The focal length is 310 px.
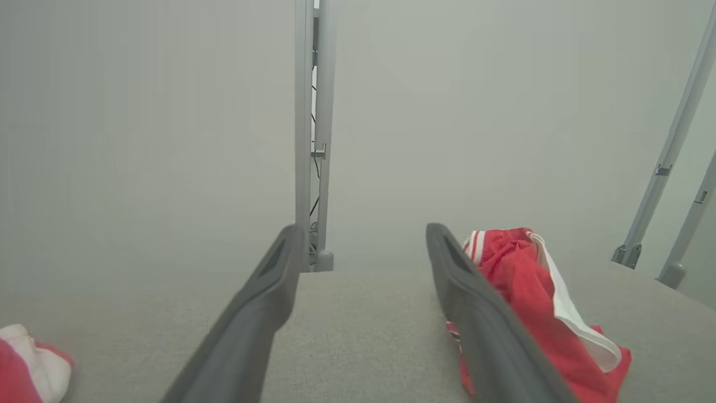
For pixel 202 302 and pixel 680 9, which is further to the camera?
pixel 680 9

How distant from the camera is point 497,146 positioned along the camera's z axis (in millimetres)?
734

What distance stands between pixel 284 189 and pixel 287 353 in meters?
0.430

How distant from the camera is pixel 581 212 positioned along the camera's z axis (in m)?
0.847

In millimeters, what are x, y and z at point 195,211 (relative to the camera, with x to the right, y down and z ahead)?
(-339, 21, 652)

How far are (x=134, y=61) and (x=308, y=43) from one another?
30.2 centimetres

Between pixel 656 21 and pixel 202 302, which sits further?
pixel 656 21

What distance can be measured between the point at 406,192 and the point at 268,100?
1.191 ft

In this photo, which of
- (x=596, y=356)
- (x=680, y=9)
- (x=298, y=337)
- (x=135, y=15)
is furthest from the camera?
(x=680, y=9)

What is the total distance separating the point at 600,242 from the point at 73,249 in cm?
136.6

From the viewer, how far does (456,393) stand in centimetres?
25.4

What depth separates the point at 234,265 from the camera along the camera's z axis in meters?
0.713

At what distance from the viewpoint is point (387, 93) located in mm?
650

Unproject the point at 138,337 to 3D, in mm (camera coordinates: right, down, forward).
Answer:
(-215, 133, 298)

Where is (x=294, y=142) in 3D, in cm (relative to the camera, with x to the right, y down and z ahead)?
(-13.0, -12.1, 64.2)

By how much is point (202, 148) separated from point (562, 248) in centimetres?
98.5

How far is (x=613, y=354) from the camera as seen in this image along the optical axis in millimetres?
219

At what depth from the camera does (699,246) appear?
73.9 cm

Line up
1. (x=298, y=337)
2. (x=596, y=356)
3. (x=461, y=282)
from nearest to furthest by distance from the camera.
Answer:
(x=461, y=282)
(x=596, y=356)
(x=298, y=337)

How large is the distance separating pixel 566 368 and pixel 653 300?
345 millimetres

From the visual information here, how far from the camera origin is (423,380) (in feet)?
0.869

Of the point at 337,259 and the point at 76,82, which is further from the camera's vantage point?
the point at 337,259

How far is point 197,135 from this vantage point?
0.601 metres
